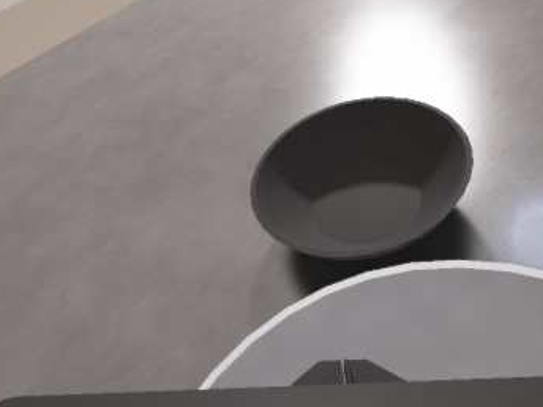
checking depth order, the point at (180, 199) or the bowl @ (362, 177) nearer the camera? -> bowl @ (362, 177)
closer one? the point at (338, 256) / the point at (269, 84) -> point at (338, 256)
Of the point at (46, 79) and the point at (319, 188), which is a longer way from the camera? -> point at (46, 79)
Estimate the distance from the camera to the point at (439, 103). Measure in centimetres. Just the number. -> 29.3
Depth of the point at (97, 316) from the viewer (centimetres)? Just the number. -> 26.9
What's the distance between the bowl @ (362, 177) and the point at (269, 84) (centimetres)? Just the number. -> 15.2
